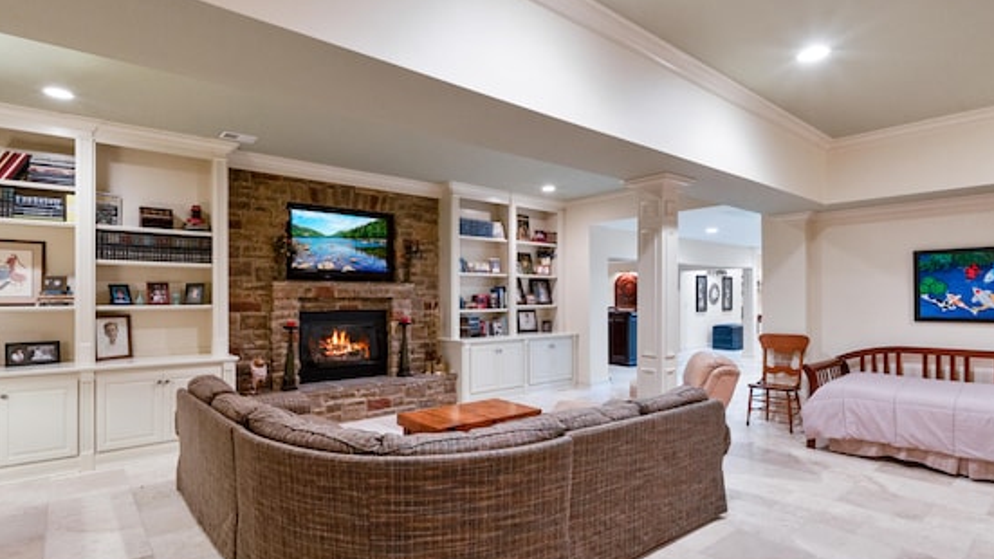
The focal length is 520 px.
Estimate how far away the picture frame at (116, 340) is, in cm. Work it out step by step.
Opposite edges: (113, 313), (113, 359)
Real size ≈ 38.1 cm
Size in the image = 359 - 313 = 46 px
Depth = focal length × real size / size in the image = 520 × 38.1 / 46 = 430.7 cm
